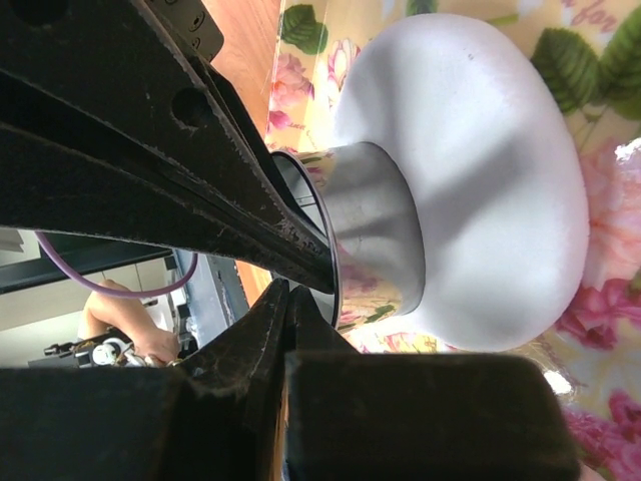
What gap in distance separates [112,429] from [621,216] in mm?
91

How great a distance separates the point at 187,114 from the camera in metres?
0.085

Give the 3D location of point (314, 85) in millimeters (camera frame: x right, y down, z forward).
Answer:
(-3, -67, 187)

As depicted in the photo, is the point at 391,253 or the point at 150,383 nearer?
the point at 150,383

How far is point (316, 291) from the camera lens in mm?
136

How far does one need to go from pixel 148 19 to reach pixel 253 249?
6.0 cm

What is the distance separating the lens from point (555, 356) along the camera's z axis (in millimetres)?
103

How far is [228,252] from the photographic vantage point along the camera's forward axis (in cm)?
10.9

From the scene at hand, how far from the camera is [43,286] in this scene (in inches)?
156.25

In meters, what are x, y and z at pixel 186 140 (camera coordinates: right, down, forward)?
(-0.027, -0.020, 0.086)

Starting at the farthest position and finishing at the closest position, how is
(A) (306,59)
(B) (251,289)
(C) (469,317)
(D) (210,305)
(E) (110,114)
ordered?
(D) (210,305), (B) (251,289), (A) (306,59), (C) (469,317), (E) (110,114)

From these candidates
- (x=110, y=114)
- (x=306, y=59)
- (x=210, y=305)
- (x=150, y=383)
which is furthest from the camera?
(x=210, y=305)

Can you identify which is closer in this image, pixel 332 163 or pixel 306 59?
pixel 332 163

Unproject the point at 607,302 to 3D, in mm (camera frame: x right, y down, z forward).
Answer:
(59, 13, 89)

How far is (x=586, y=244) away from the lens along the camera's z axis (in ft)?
0.285

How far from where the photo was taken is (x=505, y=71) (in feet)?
0.281

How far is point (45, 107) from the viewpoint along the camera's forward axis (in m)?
0.069

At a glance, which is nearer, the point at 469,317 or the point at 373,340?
the point at 469,317

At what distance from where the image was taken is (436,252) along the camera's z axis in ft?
0.413

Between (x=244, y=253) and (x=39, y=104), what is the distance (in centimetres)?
5.7

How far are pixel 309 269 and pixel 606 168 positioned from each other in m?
0.076

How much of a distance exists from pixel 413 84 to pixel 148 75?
65mm

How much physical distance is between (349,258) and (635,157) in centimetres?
6.9
